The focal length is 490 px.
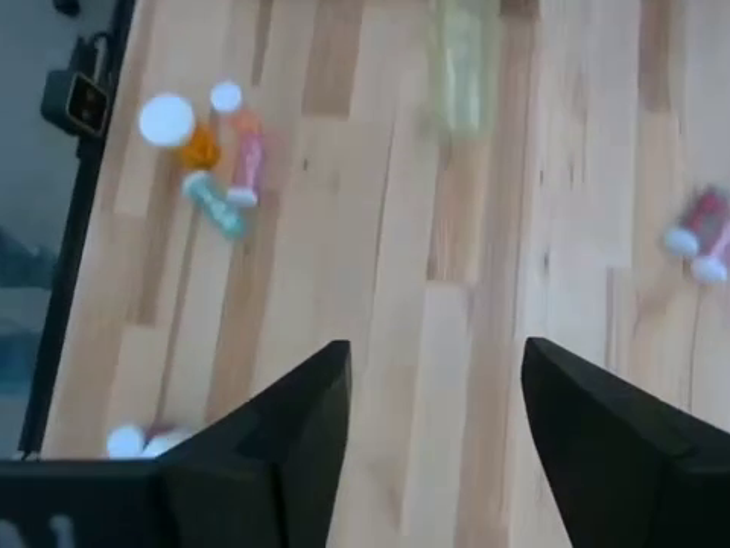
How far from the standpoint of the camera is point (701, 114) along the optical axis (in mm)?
429

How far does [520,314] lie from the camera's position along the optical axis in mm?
416

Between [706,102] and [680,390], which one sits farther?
[706,102]

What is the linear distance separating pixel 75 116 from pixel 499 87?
1.254 feet

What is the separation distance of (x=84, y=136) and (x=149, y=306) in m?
0.172

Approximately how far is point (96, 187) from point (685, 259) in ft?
1.774

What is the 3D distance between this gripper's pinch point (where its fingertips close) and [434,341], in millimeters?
317

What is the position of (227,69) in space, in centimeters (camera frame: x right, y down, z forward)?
(-13.3, -19.9, 48.5)

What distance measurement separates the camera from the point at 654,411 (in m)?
0.067

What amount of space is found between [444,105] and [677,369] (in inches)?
12.10

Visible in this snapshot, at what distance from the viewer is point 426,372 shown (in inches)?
16.40

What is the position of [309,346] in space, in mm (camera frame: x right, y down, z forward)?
(-48, 63, 431)

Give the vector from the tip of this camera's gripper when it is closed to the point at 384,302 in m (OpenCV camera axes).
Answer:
(0.001, 0.005, 0.322)

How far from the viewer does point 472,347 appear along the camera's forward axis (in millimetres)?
416

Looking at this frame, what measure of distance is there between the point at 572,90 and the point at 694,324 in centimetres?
23.5

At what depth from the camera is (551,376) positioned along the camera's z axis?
3.34 inches

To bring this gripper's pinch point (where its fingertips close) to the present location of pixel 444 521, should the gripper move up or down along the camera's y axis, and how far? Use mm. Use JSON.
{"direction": "down", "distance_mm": 182}

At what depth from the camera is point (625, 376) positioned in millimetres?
399

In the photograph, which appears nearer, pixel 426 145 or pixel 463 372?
pixel 463 372

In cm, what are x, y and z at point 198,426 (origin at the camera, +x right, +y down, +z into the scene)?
(-14.3, 13.2, 42.9)

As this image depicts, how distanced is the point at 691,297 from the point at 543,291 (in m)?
0.125

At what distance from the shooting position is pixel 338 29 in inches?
18.90

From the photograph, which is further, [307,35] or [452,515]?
[307,35]

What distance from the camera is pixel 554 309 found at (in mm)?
414

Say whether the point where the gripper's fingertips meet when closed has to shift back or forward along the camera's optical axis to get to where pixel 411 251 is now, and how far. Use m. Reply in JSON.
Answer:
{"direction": "forward", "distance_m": 0.327}
